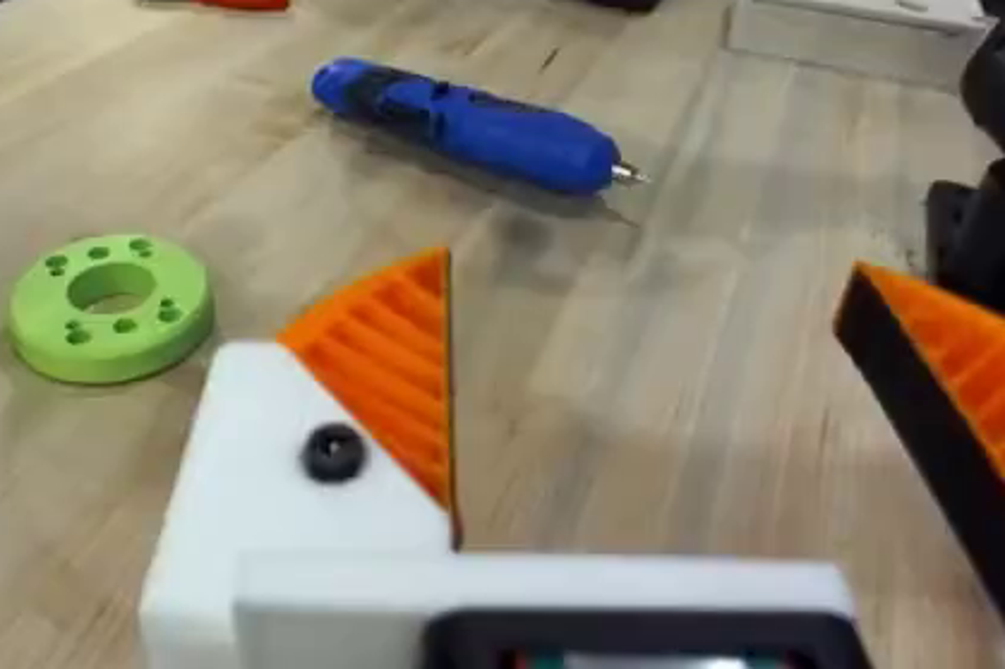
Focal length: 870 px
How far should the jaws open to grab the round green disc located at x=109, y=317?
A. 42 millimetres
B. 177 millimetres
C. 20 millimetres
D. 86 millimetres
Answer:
D. 86 millimetres
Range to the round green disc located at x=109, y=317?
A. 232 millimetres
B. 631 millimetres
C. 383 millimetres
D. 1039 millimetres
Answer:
C. 383 millimetres
